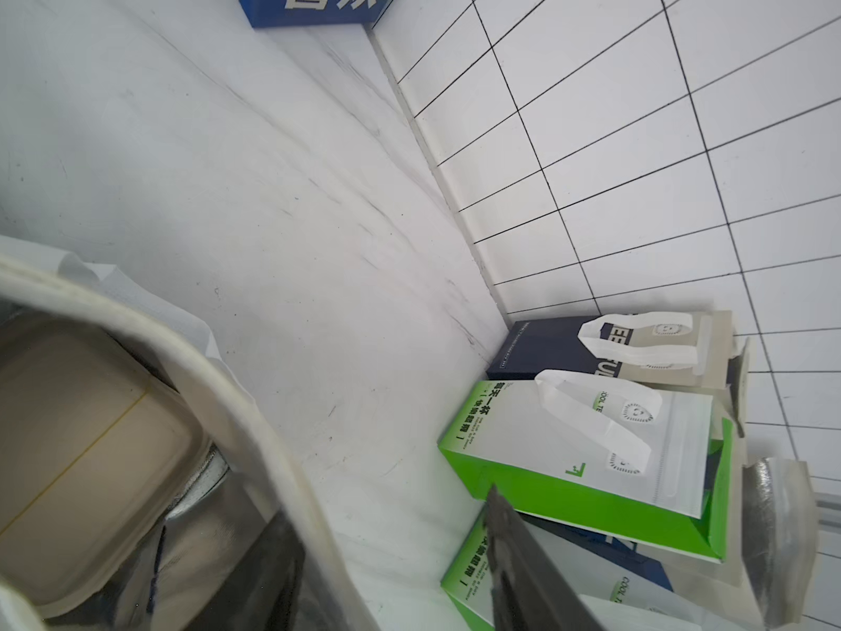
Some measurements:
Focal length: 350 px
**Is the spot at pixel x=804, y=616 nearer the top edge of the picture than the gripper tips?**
No

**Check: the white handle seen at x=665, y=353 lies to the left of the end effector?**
No

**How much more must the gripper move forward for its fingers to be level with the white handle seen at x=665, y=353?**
26.9 centimetres

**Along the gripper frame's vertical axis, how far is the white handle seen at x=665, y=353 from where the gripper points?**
12.0 centimetres down

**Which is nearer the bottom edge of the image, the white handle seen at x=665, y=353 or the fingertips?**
The fingertips

